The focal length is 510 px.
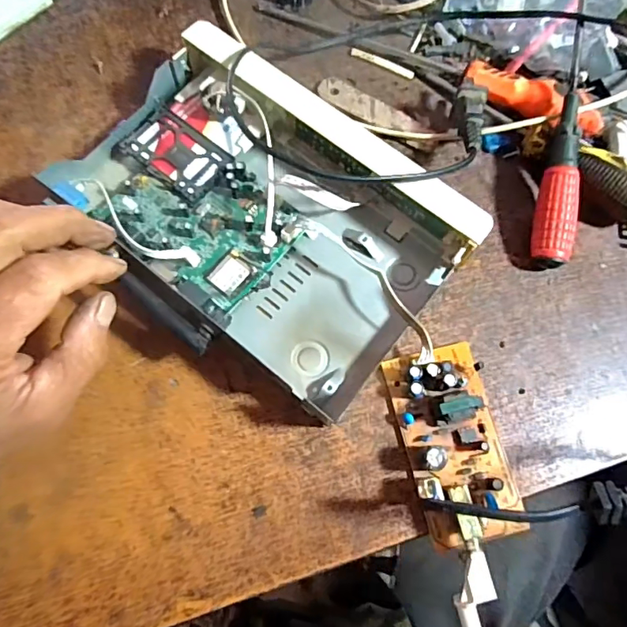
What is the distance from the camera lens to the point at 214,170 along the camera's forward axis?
32.0 centimetres

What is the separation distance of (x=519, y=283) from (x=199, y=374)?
0.650 feet

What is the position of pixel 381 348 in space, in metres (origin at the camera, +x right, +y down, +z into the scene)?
(0.039, 0.020, 0.297)

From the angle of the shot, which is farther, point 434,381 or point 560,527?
point 560,527

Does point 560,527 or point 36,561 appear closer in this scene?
point 36,561

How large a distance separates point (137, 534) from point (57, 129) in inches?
10.35

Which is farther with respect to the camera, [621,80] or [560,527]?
[560,527]

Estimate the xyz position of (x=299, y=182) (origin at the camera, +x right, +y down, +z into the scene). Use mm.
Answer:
(-8, -74, 292)

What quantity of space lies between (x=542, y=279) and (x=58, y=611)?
1.050 feet

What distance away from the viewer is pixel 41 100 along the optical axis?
1.151 feet

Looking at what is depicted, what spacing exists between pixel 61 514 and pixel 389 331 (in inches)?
8.01

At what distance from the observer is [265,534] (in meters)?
0.267

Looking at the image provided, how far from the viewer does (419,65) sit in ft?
1.179

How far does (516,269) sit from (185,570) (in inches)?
9.91

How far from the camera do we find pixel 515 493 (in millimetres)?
272

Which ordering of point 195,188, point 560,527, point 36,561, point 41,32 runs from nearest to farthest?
point 36,561 → point 195,188 → point 41,32 → point 560,527

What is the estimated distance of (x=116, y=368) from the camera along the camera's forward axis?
0.296m

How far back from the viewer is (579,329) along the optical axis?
304mm

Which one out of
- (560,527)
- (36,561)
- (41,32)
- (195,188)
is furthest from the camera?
(560,527)

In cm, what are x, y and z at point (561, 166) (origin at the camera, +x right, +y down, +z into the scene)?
(14.6, -8.7, 30.3)

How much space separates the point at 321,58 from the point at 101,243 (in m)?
0.212

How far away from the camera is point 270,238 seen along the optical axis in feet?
0.990

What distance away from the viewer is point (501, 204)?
0.332 metres
